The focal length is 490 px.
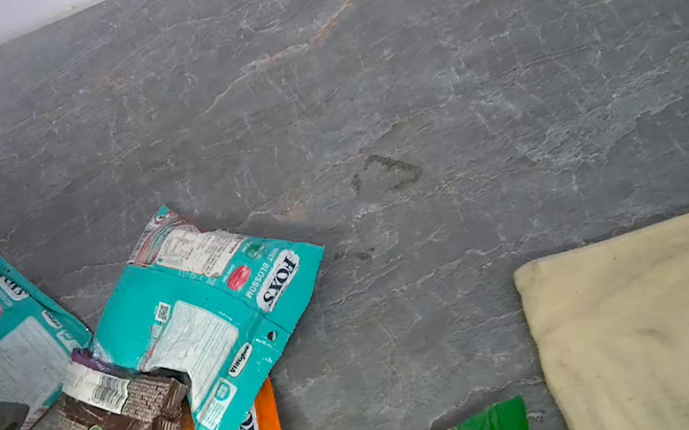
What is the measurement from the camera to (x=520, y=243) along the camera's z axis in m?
0.35

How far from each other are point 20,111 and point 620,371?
0.56m

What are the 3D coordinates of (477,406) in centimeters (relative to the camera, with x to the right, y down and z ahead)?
(7.7, 10.8, 30.3)

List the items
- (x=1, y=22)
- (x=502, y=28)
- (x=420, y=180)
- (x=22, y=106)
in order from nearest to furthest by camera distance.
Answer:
(x=420, y=180)
(x=502, y=28)
(x=22, y=106)
(x=1, y=22)

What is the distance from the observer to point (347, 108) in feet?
1.36

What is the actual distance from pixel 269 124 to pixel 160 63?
145mm

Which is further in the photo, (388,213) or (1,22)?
(1,22)

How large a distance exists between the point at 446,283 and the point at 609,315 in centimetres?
8.9

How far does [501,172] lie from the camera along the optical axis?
0.37m

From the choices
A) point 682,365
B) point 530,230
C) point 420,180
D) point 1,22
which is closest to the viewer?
point 682,365

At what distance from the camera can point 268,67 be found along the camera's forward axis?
448 millimetres

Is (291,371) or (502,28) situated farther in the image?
(502,28)

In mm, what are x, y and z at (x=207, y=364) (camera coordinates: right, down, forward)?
(-82, 84, 277)

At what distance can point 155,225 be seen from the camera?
0.36 m

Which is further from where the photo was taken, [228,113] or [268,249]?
[228,113]

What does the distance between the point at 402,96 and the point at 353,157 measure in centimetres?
6.0

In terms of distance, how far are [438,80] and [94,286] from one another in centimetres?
31.4

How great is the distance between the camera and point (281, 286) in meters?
0.31

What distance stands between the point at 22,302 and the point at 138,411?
16.2cm

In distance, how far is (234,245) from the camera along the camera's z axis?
12.61 inches

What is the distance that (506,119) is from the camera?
0.39 metres

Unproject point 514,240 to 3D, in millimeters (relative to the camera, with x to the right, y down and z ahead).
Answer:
(106, 18, 347)

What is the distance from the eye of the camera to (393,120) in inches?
15.86
